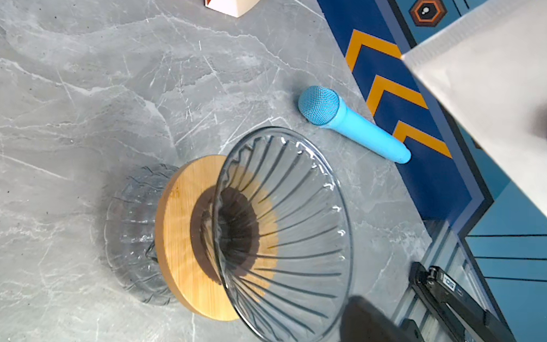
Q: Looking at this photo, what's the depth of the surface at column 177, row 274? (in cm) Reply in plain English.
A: The estimated depth of the surface at column 177, row 274 from the camera is 22.8 centimeters.
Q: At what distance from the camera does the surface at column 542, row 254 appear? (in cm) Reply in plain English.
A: Along the camera's viewing axis, the surface at column 542, row 254 is 70.6 centimeters out.
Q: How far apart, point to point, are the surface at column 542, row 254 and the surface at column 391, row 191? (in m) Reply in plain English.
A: The surface at column 542, row 254 and the surface at column 391, row 191 sit about 0.231 meters from each other.
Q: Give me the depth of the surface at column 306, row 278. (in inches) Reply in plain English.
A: The surface at column 306, row 278 has a depth from the camera of 10.2 inches.
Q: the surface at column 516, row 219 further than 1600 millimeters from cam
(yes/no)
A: no
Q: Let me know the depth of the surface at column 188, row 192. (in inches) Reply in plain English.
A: The surface at column 188, row 192 is at a depth of 9.5 inches.
